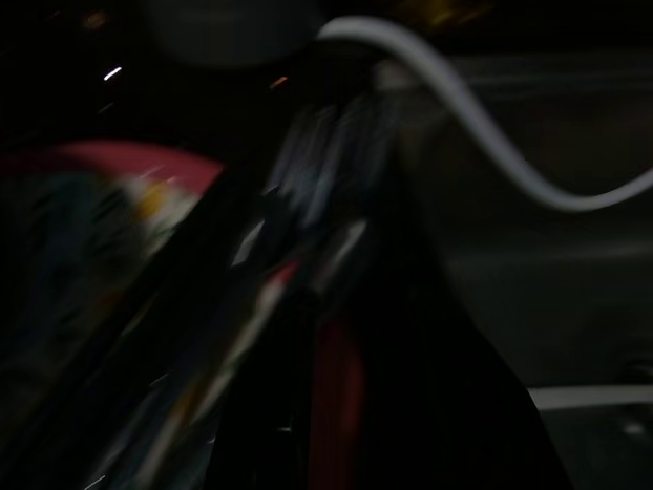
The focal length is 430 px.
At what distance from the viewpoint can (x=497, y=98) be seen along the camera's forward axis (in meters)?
0.30

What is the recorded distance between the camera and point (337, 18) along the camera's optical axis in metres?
0.30

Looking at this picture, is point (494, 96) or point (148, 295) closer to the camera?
point (148, 295)

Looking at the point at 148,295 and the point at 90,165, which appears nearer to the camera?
the point at 148,295

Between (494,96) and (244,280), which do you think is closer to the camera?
(244,280)

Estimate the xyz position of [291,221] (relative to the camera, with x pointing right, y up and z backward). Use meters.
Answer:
(-0.013, 0.009, -0.159)

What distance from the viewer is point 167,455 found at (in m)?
0.12

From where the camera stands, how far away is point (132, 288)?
0.468ft

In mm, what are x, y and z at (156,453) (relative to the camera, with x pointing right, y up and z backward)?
(-48, -59, -118)

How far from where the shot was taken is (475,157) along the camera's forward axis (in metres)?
0.32

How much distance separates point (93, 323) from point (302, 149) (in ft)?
0.34

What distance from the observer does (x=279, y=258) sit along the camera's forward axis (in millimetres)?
152

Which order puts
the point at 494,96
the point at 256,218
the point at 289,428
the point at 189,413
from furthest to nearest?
the point at 494,96
the point at 256,218
the point at 189,413
the point at 289,428

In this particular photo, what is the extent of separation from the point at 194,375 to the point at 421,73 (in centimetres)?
24.6

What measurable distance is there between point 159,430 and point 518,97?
30.9cm

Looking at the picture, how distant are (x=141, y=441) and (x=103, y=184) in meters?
0.12

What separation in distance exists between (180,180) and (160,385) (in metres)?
0.09

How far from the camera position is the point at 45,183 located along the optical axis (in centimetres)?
18.8

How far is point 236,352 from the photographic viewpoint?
0.14 meters

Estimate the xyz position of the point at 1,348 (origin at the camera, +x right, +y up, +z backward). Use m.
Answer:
(-0.115, -0.037, -0.148)

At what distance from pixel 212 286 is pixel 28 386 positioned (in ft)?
0.23

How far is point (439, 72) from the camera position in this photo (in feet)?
0.93

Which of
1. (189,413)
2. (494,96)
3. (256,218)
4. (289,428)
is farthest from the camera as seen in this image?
(494,96)
